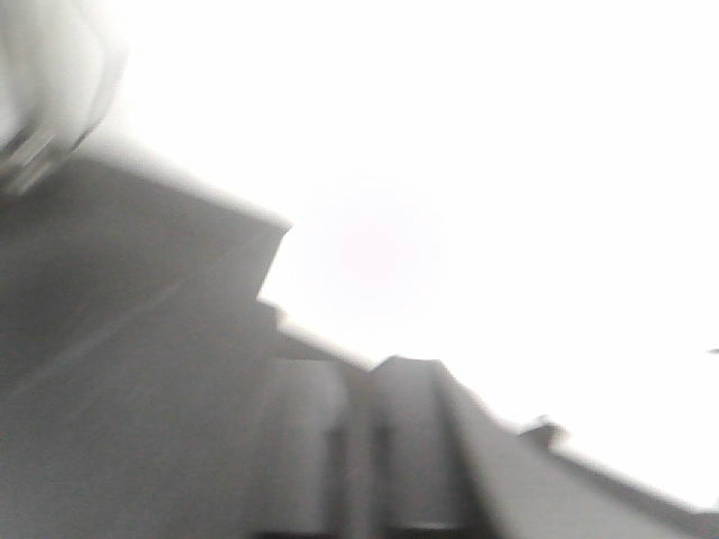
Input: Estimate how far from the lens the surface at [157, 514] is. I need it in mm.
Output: 429mm
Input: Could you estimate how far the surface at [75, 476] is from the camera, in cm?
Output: 43.8cm
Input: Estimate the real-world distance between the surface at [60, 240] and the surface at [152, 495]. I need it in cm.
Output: 42.1cm
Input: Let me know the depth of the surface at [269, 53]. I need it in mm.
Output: 787mm
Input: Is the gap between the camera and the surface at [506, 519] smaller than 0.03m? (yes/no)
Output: no
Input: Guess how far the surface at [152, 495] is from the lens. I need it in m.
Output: 0.441m
